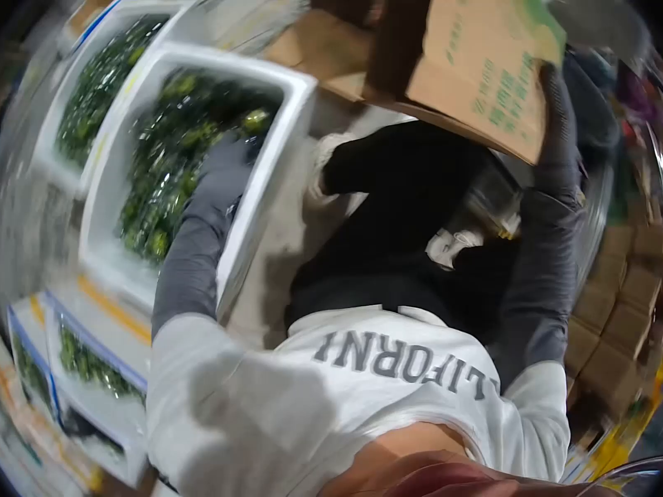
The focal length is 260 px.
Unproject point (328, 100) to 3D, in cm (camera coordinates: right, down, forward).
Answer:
(-0.7, -39.8, 60.4)

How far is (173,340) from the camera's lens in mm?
202

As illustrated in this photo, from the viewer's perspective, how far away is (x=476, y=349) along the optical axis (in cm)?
22.8

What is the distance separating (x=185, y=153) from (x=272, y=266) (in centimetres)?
38.5

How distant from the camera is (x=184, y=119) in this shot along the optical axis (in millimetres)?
409

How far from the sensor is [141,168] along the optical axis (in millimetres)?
430

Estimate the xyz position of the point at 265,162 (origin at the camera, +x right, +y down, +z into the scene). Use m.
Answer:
(-0.104, -0.138, 0.382)

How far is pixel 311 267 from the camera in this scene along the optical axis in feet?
1.412

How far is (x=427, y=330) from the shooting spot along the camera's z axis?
232mm

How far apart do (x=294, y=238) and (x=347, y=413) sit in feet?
1.855

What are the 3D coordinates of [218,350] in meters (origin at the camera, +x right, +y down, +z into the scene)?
(-0.098, 0.087, 0.191)

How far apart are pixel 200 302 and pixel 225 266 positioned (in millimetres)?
91

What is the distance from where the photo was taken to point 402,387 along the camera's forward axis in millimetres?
191

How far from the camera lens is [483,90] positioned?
145 mm

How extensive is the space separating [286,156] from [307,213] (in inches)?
6.62

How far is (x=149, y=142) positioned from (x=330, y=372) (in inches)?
22.30

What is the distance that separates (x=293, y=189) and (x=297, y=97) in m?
0.322

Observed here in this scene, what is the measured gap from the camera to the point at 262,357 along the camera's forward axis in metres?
0.187
